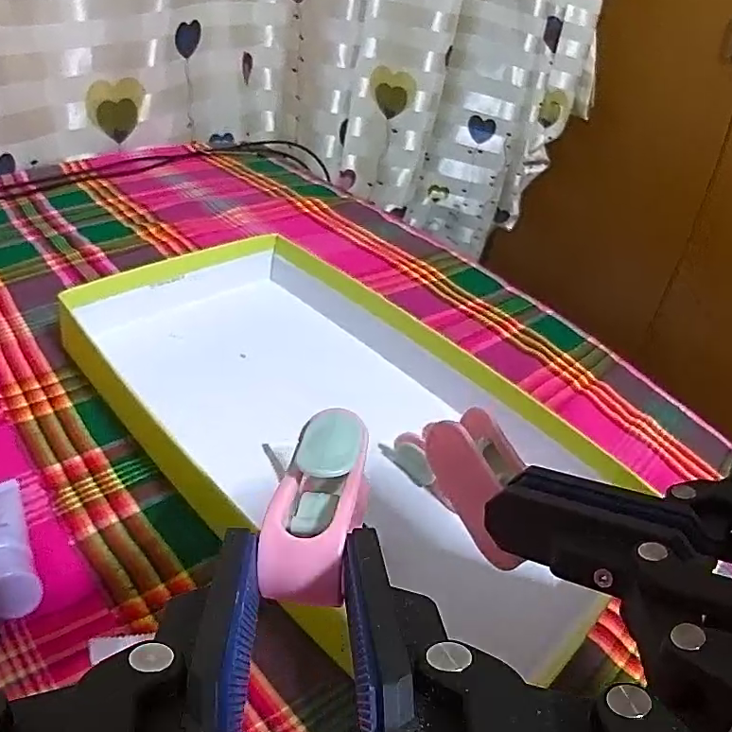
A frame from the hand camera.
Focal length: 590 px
width of the pink clip seen at column 319, row 501? Answer in cm. Leave out the unit.
=> 2.1
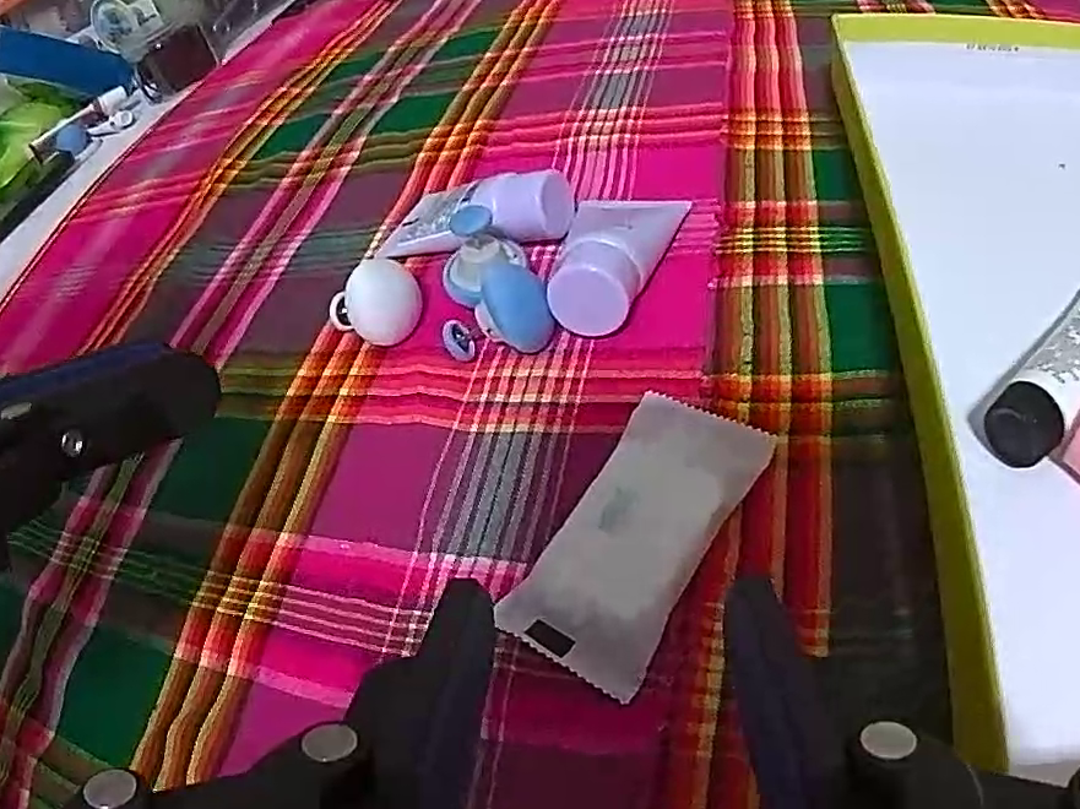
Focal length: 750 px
width of the white sachet seen at column 593, row 603? Answer in cm. Leave out the unit.
=> 3.0
